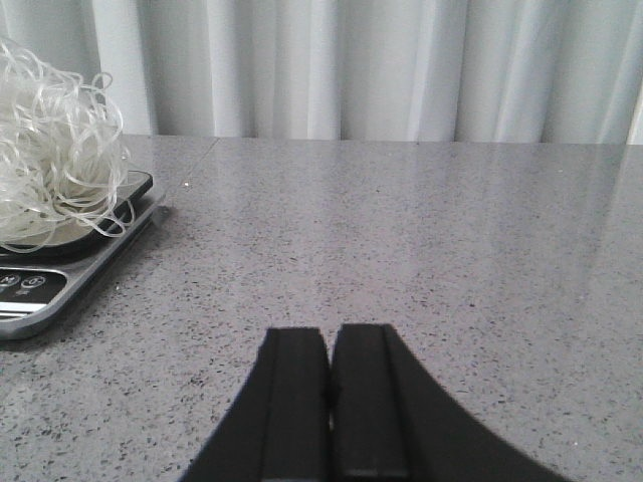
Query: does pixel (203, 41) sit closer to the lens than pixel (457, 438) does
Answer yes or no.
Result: No
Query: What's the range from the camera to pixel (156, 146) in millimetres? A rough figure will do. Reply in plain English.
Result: That's 641mm.
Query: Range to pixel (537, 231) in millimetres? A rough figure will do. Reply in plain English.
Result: 419mm, roughly.
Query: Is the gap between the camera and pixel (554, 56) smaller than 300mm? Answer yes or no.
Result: No
